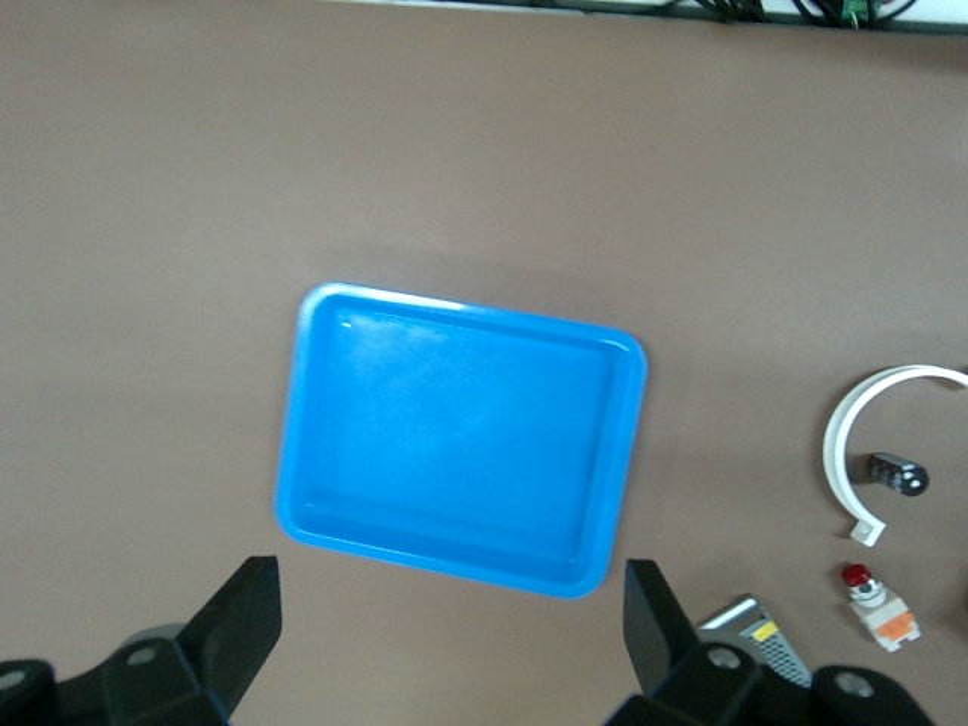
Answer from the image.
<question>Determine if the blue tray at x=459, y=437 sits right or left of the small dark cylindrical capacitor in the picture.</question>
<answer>left</answer>
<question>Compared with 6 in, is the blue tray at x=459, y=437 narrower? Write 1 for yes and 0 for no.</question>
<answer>0</answer>
